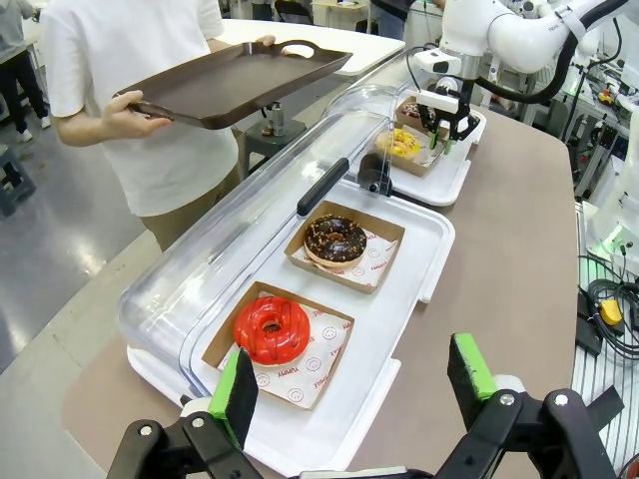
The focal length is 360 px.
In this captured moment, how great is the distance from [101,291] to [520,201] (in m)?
1.66

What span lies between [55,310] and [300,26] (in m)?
1.81

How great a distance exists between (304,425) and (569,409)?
0.34 m

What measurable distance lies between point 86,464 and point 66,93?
1.24 m

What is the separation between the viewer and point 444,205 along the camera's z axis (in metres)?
0.60

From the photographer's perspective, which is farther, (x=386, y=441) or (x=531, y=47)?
(x=531, y=47)

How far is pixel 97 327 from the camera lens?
133.7cm

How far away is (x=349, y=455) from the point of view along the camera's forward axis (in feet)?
1.08

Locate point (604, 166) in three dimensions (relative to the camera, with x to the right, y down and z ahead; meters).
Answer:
(1.880, -0.518, 1.818)

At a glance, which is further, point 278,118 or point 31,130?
point 31,130

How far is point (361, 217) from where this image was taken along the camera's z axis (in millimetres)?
565

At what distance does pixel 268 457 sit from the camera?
326mm

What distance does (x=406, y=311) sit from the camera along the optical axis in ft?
1.56

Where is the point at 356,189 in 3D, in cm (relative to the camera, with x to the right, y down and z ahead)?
(6.6, -9.6, 61.6)

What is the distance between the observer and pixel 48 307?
137.3 cm

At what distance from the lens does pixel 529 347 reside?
1.449 feet

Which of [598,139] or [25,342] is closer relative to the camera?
[25,342]
